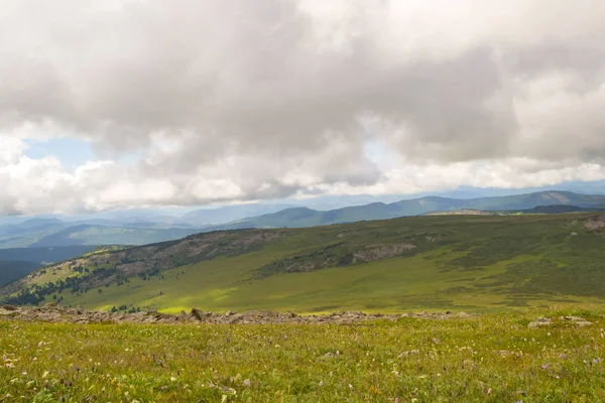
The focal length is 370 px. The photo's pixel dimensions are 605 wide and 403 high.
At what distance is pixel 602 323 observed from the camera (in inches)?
701

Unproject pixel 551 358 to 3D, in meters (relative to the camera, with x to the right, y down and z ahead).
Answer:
(6.99, 4.41, 10.32)

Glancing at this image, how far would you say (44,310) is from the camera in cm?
3378

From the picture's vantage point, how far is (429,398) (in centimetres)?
735

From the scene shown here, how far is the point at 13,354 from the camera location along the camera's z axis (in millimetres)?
11391

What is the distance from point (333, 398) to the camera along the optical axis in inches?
306

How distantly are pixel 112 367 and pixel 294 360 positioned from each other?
5.73 metres

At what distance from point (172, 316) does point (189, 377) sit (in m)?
26.1

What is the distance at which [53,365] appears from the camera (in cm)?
975

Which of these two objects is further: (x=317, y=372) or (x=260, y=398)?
(x=317, y=372)

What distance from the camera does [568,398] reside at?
6.75m

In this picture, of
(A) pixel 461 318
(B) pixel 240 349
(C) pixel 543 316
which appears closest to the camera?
(B) pixel 240 349

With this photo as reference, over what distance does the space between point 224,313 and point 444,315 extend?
66.5 feet

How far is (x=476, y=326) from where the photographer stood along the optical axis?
68.5 feet

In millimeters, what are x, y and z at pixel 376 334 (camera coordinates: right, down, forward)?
(3859, 6956, 19094)

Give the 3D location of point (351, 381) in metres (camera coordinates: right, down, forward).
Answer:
(1.24, 4.57, 9.32)

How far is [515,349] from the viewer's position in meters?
13.8

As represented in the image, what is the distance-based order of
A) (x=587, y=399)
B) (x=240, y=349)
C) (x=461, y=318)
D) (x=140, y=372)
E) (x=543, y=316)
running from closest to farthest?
(x=587, y=399)
(x=140, y=372)
(x=240, y=349)
(x=543, y=316)
(x=461, y=318)

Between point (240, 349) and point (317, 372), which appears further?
point (240, 349)

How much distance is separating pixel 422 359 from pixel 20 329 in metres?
20.5

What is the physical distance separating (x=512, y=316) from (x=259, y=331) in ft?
58.8

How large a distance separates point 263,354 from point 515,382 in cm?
844

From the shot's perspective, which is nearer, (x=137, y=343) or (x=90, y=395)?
(x=90, y=395)
